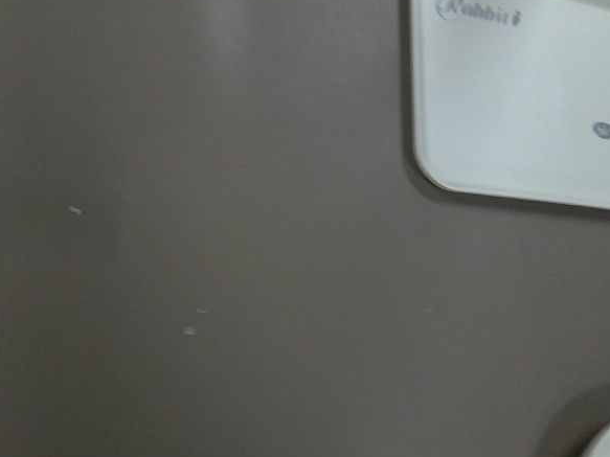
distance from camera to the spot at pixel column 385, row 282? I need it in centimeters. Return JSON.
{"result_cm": 38}

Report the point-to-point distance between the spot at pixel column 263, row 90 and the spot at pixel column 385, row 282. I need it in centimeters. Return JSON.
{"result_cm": 18}

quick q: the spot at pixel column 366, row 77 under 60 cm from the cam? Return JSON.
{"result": true}

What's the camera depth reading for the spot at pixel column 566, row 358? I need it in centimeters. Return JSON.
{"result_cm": 41}

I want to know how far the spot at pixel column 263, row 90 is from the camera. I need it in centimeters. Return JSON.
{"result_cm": 38}

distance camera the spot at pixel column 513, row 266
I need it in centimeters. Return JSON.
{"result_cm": 41}

